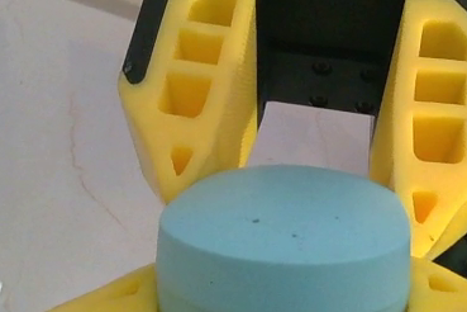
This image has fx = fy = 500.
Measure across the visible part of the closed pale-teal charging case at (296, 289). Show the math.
Physical size ≈ 3.5 cm
Opposite edges: (157, 289), (409, 289)
Size in pixels = 409 - 157 = 252 px
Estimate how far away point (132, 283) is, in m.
0.078
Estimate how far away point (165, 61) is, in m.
0.112
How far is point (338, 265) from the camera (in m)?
0.062
